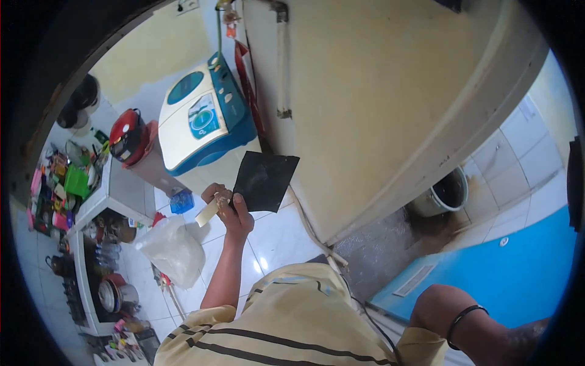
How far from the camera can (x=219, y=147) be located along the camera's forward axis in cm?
71.7

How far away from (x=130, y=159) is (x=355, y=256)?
5.660 ft

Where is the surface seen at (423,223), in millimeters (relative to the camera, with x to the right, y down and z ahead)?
(1185, 369, 1429)

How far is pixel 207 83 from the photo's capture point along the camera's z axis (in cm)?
83.3

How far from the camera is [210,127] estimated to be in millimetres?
700

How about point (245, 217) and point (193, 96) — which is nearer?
point (245, 217)

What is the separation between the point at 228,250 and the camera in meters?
0.365

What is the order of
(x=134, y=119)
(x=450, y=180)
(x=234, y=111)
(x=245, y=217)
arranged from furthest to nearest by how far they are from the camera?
1. (x=450, y=180)
2. (x=134, y=119)
3. (x=234, y=111)
4. (x=245, y=217)

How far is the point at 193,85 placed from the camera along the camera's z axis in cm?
85.0

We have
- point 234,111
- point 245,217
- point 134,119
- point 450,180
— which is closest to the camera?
point 245,217

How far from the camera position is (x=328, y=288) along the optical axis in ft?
1.461

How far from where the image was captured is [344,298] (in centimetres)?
46.0

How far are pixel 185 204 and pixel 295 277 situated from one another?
1.302 meters

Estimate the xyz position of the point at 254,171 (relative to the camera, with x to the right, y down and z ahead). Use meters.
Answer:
(-0.074, -0.021, 0.329)

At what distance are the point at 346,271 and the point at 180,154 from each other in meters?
1.345

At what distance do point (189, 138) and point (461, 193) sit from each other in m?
1.918

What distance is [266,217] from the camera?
133.0cm

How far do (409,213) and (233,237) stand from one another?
163.6cm

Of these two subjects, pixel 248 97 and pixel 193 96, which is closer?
pixel 193 96

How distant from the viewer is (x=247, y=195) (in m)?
0.348

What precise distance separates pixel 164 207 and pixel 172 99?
100.9 cm

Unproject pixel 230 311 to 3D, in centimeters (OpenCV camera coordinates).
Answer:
(-12.8, 24.9, 28.8)

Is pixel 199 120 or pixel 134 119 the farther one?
pixel 134 119
